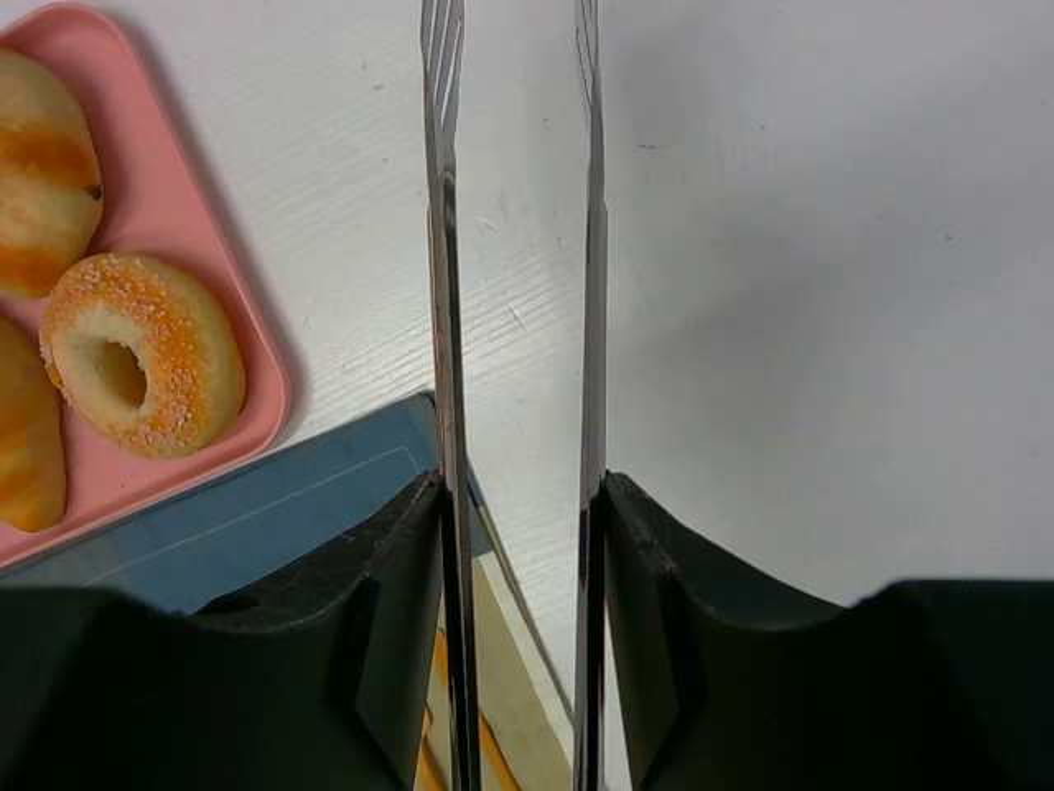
the sprinkled donut measured width: 9.3 cm
camera range to the sprinkled donut: 27.4 cm
the bread @ (50, 165) / the pink tray @ (158, 215) distance: 4.4 cm
the bread @ (50, 165) camera depth: 26.9 cm
camera depth of the pink tray: 29.9 cm
